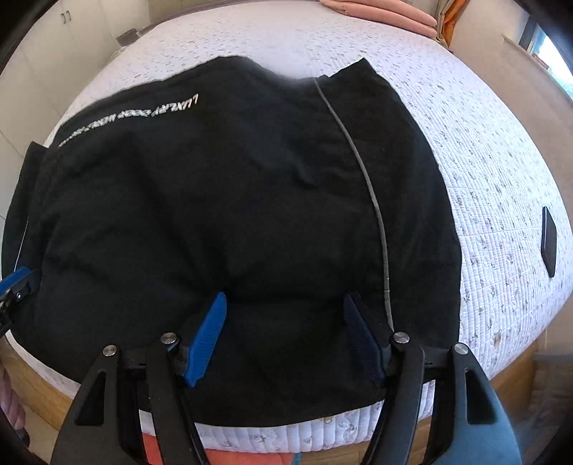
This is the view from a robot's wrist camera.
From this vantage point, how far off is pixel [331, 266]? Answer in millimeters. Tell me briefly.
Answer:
The z-distance from the camera to pixel [331, 266] is 123 mm.
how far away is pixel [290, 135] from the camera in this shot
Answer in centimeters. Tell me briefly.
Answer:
In camera coordinates, pixel [290, 135] has a depth of 15.2 cm.
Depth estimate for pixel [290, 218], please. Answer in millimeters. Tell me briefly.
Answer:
The estimated depth of pixel [290, 218] from the camera is 128 mm.
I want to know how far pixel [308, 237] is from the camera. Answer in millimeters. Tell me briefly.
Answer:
The depth of pixel [308, 237] is 124 mm.
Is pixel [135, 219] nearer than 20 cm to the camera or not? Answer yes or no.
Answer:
Yes
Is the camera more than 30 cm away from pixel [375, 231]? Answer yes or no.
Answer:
No
